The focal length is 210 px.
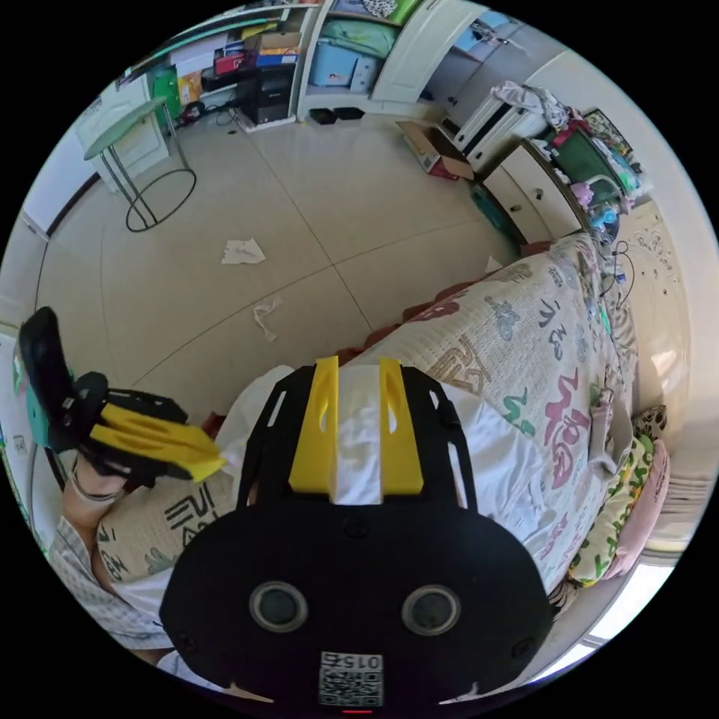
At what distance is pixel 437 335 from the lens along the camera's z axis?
0.230m

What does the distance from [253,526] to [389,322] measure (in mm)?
683

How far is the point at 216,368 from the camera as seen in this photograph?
0.535m

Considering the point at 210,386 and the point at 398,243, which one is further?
the point at 398,243

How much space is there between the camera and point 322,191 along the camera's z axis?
0.659 meters

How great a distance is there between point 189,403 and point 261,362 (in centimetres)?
26.4

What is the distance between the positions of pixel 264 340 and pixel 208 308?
21.4 cm

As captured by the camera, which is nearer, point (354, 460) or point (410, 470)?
point (410, 470)

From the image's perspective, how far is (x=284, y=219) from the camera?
615 mm

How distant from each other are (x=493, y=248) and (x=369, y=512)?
1253mm

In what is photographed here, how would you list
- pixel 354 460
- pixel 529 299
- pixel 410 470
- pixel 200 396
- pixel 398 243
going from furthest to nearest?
pixel 398 243 → pixel 200 396 → pixel 529 299 → pixel 354 460 → pixel 410 470

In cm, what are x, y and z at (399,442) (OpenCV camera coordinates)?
(1.4, 2.7, 7.1)

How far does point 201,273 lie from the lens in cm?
53.3

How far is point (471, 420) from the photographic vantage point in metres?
0.210

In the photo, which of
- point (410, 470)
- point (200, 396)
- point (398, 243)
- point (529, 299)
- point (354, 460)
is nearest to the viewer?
point (410, 470)

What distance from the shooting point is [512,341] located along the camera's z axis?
0.251 metres

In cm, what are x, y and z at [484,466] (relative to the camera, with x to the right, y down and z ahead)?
(14.9, 12.1, 21.0)

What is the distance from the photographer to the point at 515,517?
21.8 cm

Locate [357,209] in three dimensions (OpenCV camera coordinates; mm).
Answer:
(-11, -603, 690)

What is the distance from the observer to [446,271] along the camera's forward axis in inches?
30.16

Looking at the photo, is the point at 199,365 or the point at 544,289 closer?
the point at 544,289

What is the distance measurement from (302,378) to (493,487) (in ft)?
0.900

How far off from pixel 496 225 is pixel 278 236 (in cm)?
112.5
